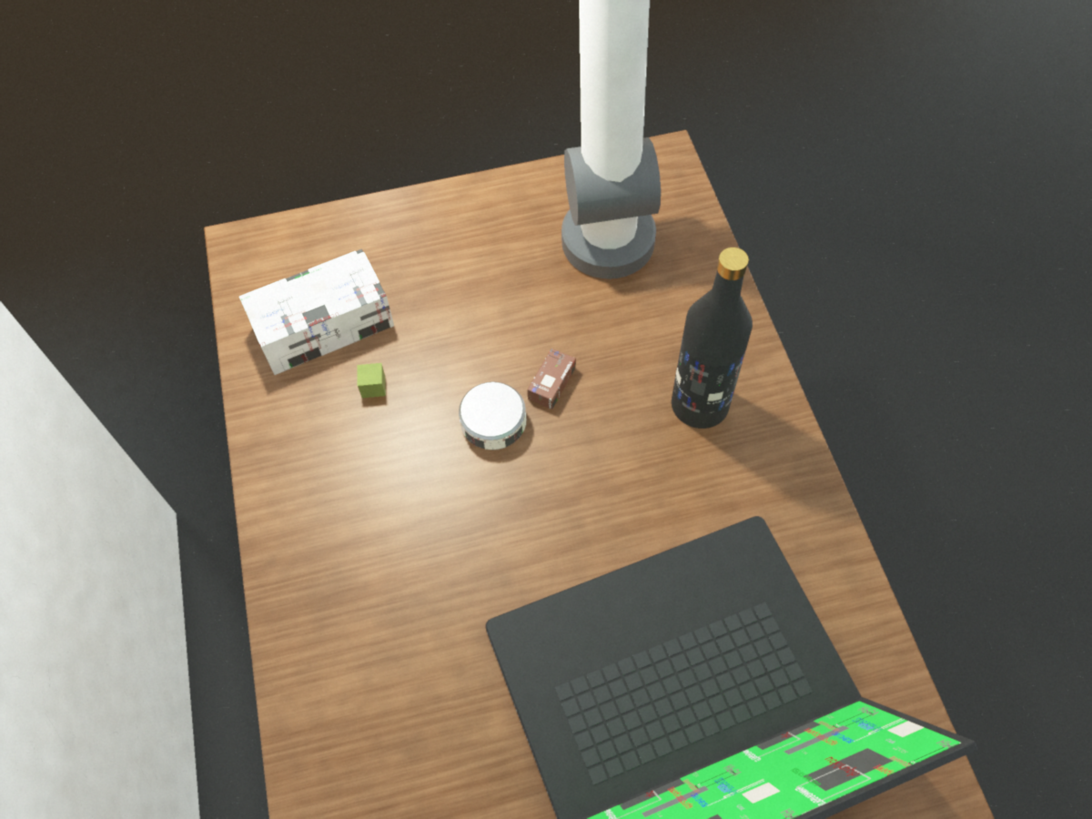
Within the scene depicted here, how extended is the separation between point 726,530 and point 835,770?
337 millimetres

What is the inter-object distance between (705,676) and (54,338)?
76.80 inches

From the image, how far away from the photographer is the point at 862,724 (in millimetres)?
1028

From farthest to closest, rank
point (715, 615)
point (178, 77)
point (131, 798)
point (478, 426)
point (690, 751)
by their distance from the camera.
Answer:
1. point (178, 77)
2. point (131, 798)
3. point (478, 426)
4. point (715, 615)
5. point (690, 751)

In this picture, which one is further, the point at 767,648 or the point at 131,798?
the point at 131,798

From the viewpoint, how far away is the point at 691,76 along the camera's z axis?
2.839 metres

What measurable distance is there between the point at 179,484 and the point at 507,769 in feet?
4.577

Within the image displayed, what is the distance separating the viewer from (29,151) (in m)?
2.739

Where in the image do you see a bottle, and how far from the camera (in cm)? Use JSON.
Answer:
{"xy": [713, 347], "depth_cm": 113.2}

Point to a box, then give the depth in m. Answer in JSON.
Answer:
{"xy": [551, 379], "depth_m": 1.305}

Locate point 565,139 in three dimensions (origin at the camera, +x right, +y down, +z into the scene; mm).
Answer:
(53, -731, 2728)

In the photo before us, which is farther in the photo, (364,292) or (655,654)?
(364,292)

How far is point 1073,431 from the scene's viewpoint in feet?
7.415

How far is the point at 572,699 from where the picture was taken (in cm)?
111.4

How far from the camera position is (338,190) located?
2.651 metres

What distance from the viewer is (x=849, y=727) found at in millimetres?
1034

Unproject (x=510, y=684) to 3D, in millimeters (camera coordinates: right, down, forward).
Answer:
(-39, 307, 1124)

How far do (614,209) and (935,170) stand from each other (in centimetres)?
167.8

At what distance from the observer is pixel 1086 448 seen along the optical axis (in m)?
2.239
